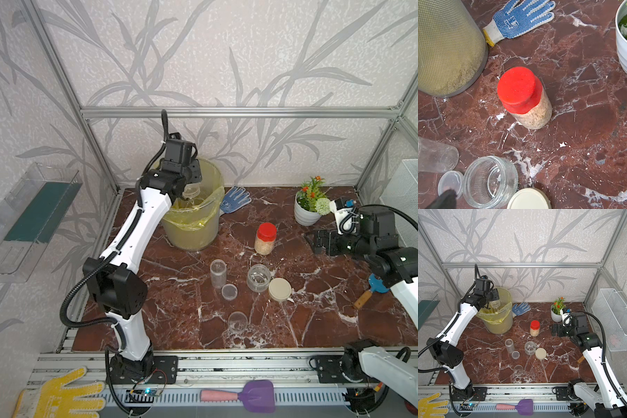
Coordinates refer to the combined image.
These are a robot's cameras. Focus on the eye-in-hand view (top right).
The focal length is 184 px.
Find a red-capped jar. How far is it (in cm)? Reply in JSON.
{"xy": [525, 98], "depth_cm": 27.9}
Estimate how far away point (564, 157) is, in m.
0.358
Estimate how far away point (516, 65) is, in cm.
47.2
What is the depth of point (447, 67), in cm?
40.6
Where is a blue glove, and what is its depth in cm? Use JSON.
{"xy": [521, 17], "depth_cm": 52.7}
